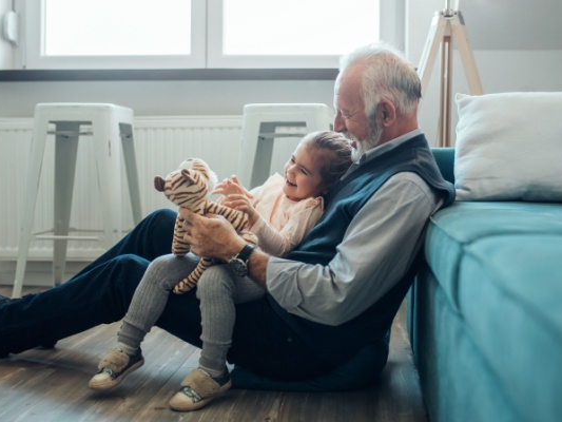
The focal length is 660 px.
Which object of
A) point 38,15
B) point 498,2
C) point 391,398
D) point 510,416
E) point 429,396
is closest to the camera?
point 510,416

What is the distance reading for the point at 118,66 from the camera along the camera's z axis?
3.36m

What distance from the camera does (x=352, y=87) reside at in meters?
1.53

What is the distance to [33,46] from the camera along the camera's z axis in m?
3.42

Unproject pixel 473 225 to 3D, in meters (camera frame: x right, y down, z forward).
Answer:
(0.29, 0.02, 1.00)

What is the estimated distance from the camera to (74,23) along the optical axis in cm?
343

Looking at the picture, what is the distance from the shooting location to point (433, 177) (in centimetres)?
139

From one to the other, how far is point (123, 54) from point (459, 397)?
2.86m

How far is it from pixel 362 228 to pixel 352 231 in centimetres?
2

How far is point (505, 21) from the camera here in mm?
2877

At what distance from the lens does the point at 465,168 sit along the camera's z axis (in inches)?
73.3

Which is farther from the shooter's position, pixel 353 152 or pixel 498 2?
pixel 498 2

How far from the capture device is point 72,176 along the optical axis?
296 cm

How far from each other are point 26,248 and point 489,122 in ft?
6.30

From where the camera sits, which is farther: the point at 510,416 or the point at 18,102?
the point at 18,102

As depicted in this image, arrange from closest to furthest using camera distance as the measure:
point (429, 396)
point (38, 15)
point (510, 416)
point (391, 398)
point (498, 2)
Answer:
1. point (510, 416)
2. point (429, 396)
3. point (391, 398)
4. point (498, 2)
5. point (38, 15)

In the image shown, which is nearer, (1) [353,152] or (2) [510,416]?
(2) [510,416]

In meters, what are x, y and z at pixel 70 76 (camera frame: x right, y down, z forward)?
(-0.99, -0.63, 3.15)

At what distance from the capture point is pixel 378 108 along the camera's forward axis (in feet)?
4.94

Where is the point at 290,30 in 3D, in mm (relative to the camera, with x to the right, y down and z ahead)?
(49, -917, 3346)

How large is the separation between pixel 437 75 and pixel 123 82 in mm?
1510

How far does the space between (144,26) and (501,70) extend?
178 cm

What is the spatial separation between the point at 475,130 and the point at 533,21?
1262 millimetres
